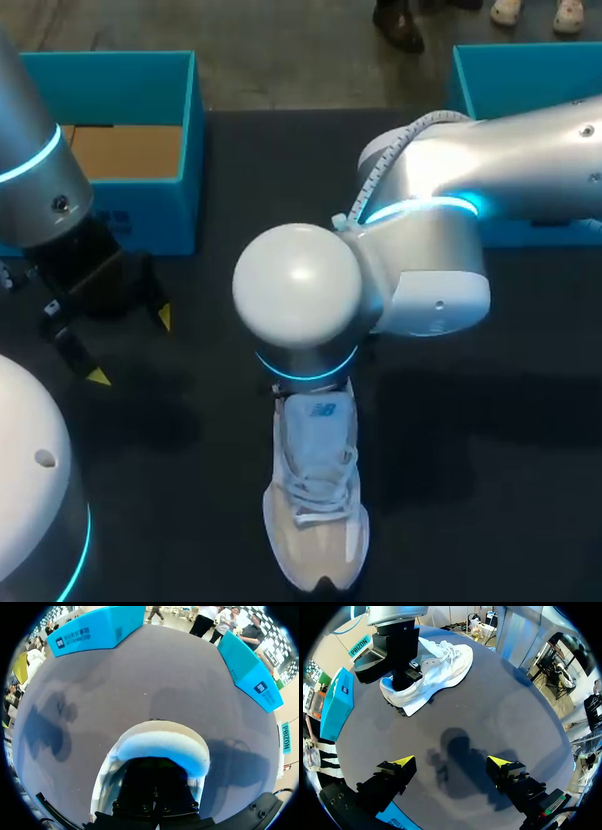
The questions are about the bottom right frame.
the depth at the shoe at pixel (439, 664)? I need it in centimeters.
about 19.1 cm
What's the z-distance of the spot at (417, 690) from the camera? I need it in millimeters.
about 199 mm
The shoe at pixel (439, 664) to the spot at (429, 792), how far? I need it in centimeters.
about 30.9 cm
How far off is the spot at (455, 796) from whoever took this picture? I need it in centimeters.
about 19.3 cm
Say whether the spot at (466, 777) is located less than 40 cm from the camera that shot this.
yes
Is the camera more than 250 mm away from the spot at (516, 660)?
yes
